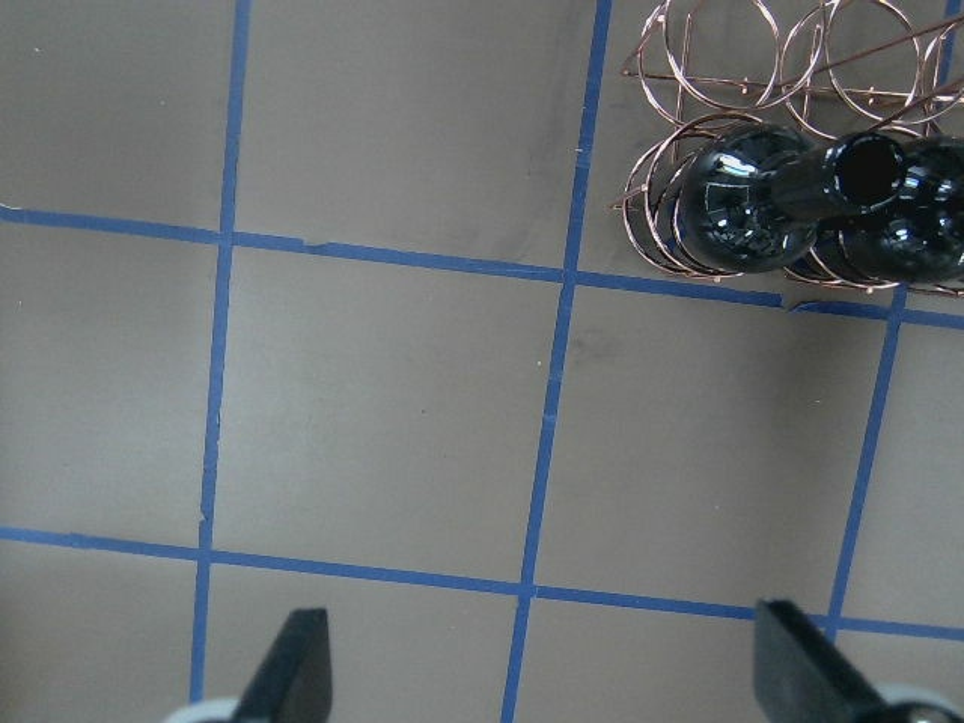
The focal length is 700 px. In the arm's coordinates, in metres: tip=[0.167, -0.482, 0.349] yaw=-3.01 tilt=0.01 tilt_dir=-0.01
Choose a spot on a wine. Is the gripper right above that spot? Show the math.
Wine: at (746, 204)
Going straight down, the gripper lands at: (506, 397)
Error right in the image ≈ 0.107 m
Error up in the image ≈ 0.114 m
Image right, in the arm's axes = (cos(yaw), sin(yaw)) = (cos(-3.01), sin(-3.01)) = (-0.991, -0.131)
Image up, in the arm's axes = (-sin(yaw), cos(yaw)) = (0.131, -0.991)
Move = error right × image right + error up × image up = 0.107 × (-0.991, -0.131) + 0.114 × (0.131, -0.991) = (-0.091, -0.127) m
Goal = tip + move = (0.167, -0.482) + (-0.091, -0.127) = (0.076, -0.609) m
Distance to move = √((-0.091)² + (-0.127)²) = 0.156 m
Lined up (within 0.02 m)? 0.156 ≥ 0.02, so no
